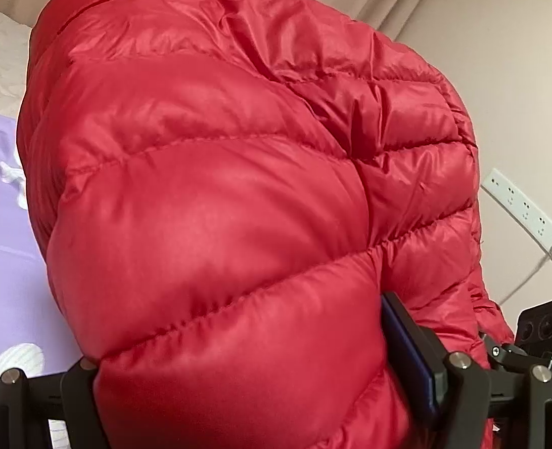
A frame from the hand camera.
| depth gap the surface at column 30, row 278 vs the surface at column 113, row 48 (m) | 0.207 |
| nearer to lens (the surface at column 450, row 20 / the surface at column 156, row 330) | surface at column 156, row 330 |
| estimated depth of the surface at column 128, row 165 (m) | 0.065 |
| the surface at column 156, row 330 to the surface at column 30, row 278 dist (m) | 0.351 |
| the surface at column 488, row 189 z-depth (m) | 0.942 |
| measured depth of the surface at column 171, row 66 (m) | 0.076 |
